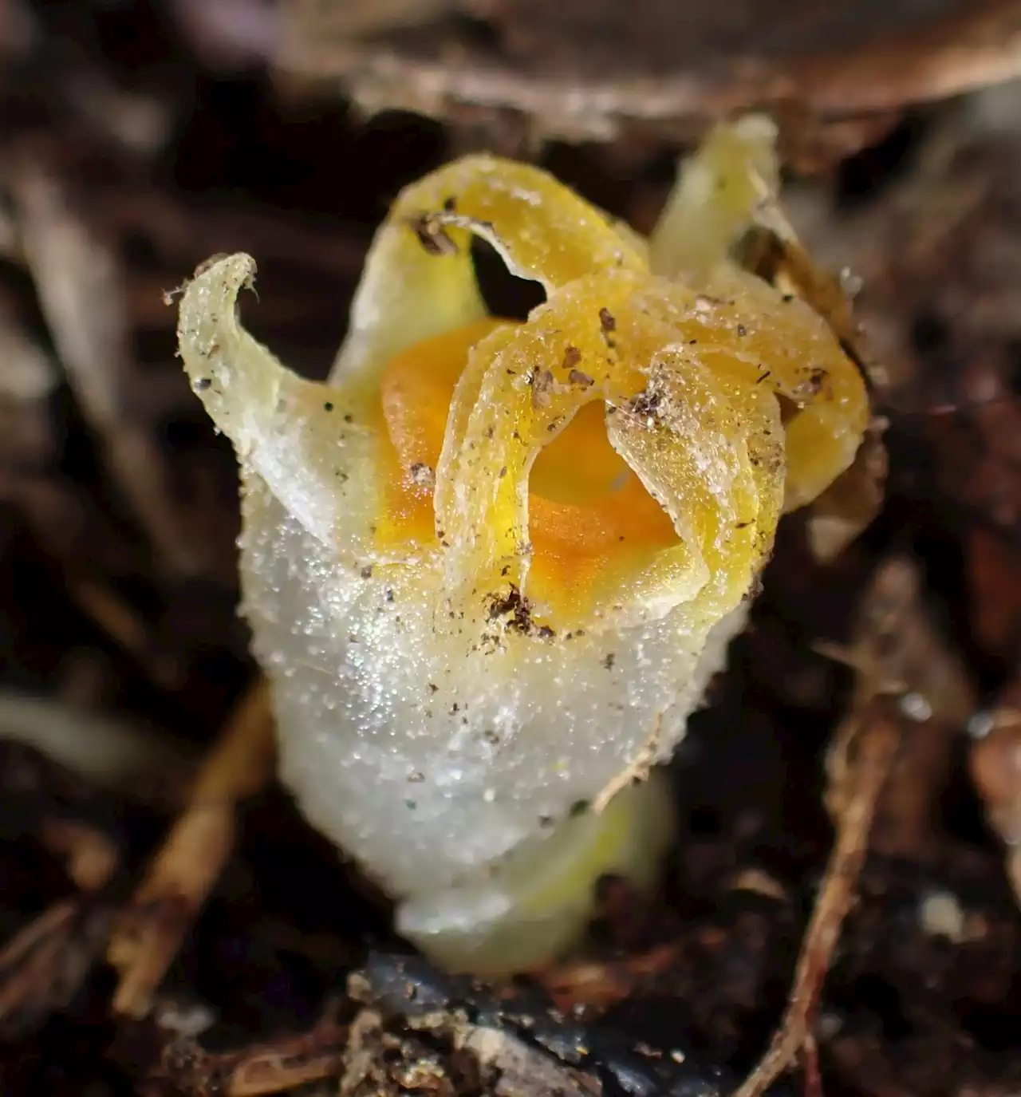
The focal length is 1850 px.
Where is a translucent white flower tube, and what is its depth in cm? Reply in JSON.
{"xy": [514, 531], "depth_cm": 2.6}
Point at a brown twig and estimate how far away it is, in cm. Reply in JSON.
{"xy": [190, 854], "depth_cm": 3.3}
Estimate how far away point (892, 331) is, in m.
0.04
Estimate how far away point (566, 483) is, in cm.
2.8
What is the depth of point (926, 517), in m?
0.04
